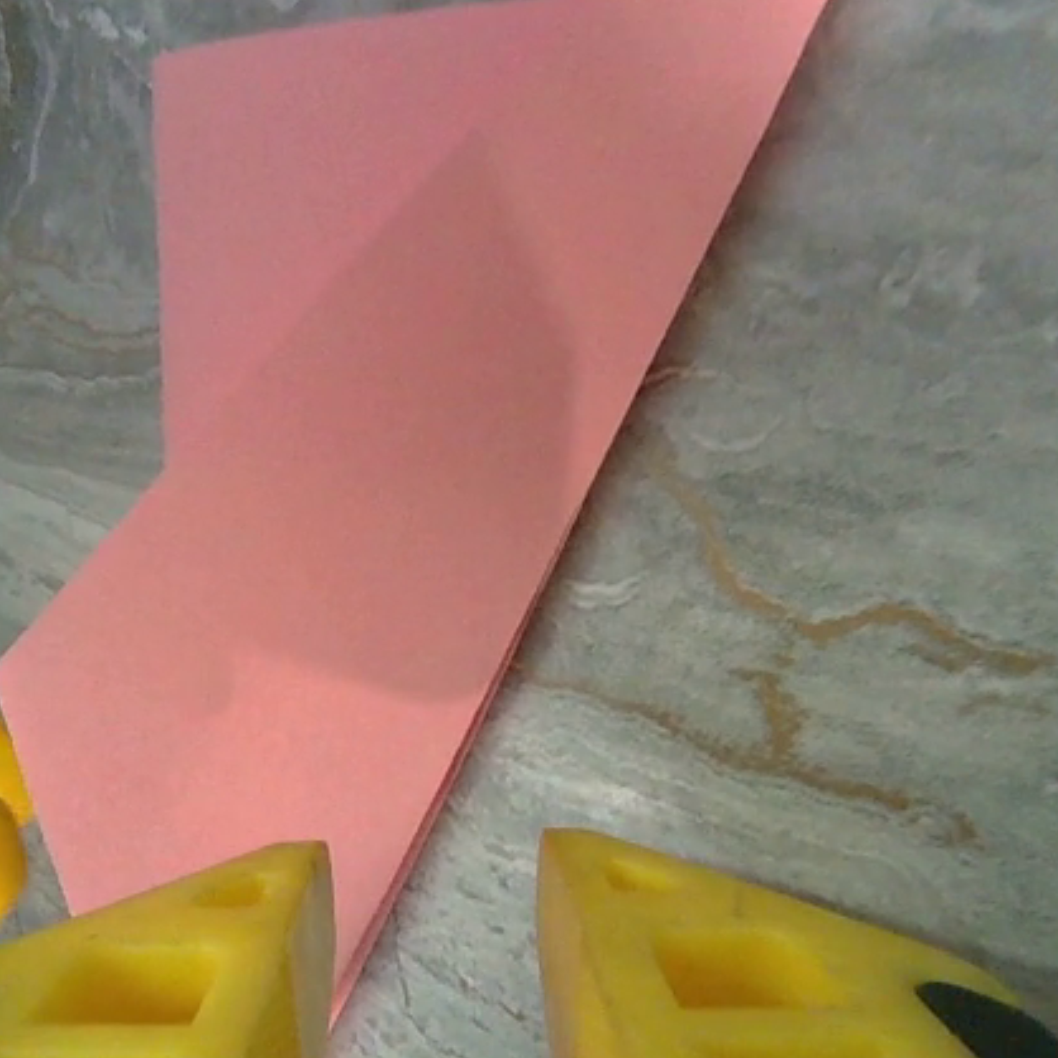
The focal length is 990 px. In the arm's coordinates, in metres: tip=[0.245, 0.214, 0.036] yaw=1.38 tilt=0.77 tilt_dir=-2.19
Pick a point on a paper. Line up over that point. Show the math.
Paper: at (436, 218)
Going straight down, the gripper lands at: (568, 803)
Gap right in the picture ≈ -0.013 m
Gap up in the picture ≈ 0.064 m
Picture right, in the arm's axes = (cos(yaw), sin(yaw)) = (cos(1.38), sin(1.38)) = (0.190, 0.982)
Picture up, in the arm's axes = (-sin(yaw), cos(yaw)) = (-0.982, 0.190)
Move = gap right · picture right + gap up · picture up = -0.013 · (0.190, 0.982) + 0.064 · (-0.982, 0.190) = (-0.065, -0.001) m
Goal = tip + move = (0.245, 0.214) + (-0.065, -0.001) = (0.180, 0.213) m
Distance to move = √((-0.065)² + (-0.001)²) = 0.065 m
Lined up to begin with (within 0.02 m)? 0.065 ≥ 0.02, so no
